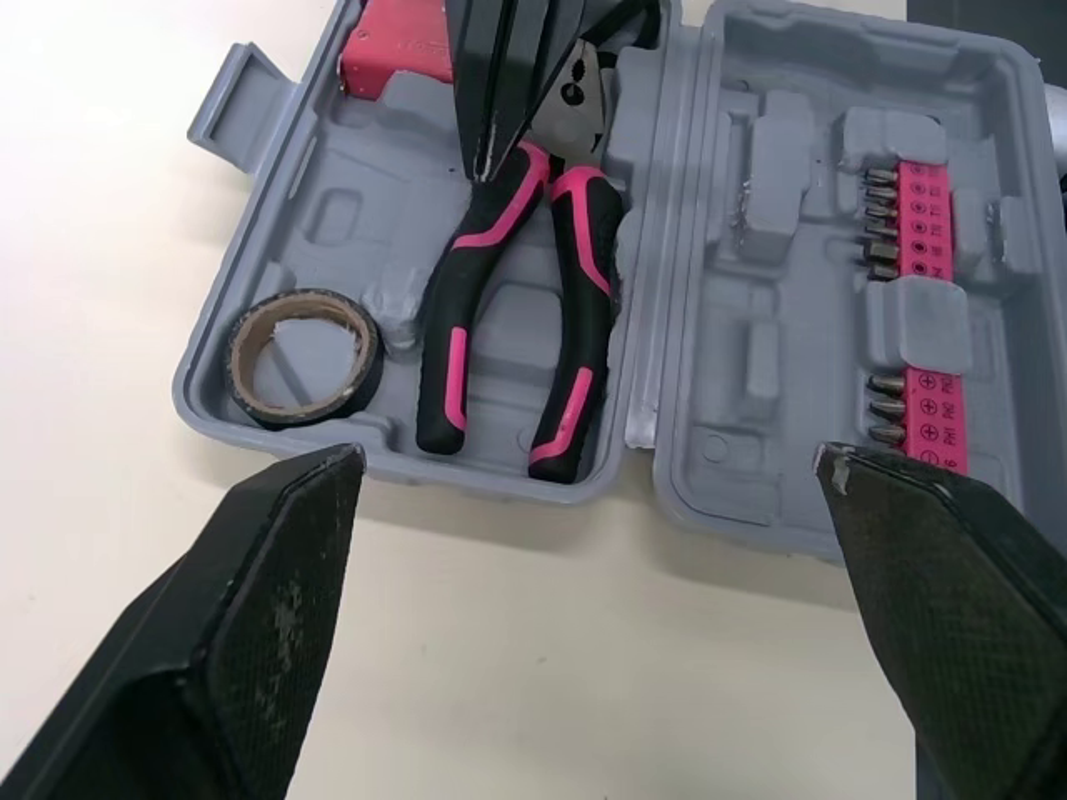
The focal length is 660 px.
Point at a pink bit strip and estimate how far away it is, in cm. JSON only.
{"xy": [554, 449], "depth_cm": 16.6}
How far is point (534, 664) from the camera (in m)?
0.17
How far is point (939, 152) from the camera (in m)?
0.21
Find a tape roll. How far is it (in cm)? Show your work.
Pixel: (302, 304)
Edge pixels: (225, 372), (381, 341)
Apparent span = √((381 - 225)² + (372 - 341)²) = 159 px
Real span ≈ 4.2 cm
Depth = focal length × real span / apparent span = 660 × 4.2 / 159 = 17.4 cm
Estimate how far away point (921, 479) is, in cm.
7.7
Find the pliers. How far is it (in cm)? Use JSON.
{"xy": [587, 204], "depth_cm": 19.4}
